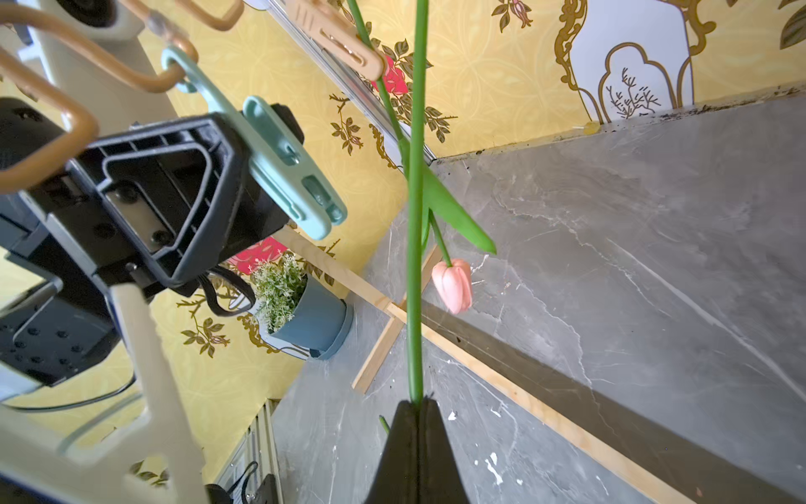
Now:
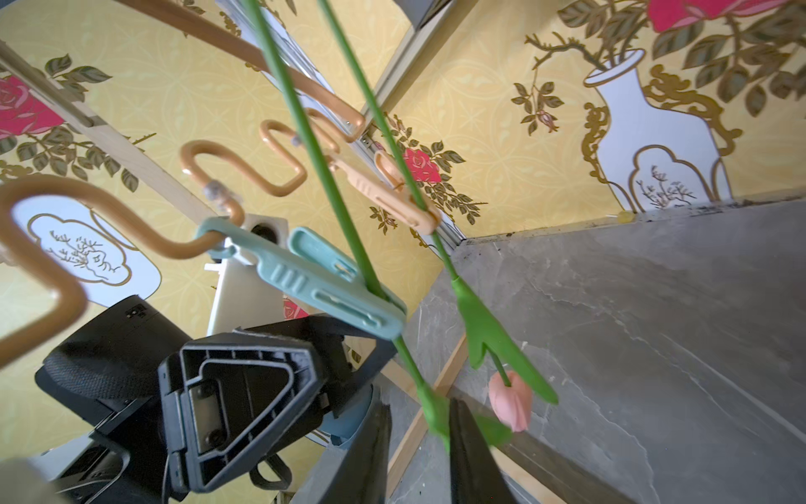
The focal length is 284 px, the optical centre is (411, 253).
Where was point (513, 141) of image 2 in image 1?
[483, 39]
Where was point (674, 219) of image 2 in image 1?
[637, 127]
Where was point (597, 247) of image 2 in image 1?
[561, 159]
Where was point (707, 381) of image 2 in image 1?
[639, 276]
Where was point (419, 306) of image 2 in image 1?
[389, 229]
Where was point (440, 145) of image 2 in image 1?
[404, 45]
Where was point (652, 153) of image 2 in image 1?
[625, 53]
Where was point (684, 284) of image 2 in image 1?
[634, 192]
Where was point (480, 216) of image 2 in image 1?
[450, 133]
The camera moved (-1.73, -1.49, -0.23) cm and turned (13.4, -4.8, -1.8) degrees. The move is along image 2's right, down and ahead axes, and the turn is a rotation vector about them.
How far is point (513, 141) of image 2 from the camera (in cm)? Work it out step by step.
In image 1: (483, 39)
Lens distortion: small, but non-square pixels can throw off triangulation
Depth by eye ≈ 49.8 cm
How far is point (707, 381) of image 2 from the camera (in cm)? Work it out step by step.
In image 1: (639, 276)
Lens distortion: small, but non-square pixels can throw off triangulation
Depth by eye ≈ 25.3 cm
